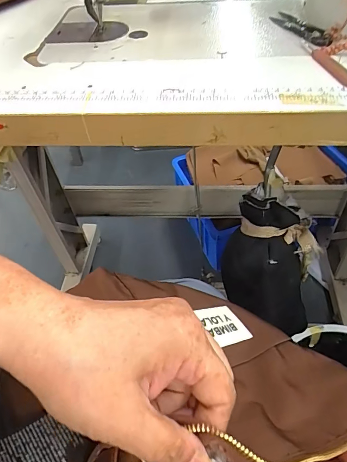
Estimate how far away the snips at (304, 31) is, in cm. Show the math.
Edges: (271, 16), (329, 45)
Actual span ≈ 7.4 cm
Apparent span = √((329 − 271)² + (45 − 16)²) = 65 px
Focal length ≈ 350 px
Depth = focal length × actual span ÷ apparent span = 350 × 7.4 ÷ 65 = 39.8 cm
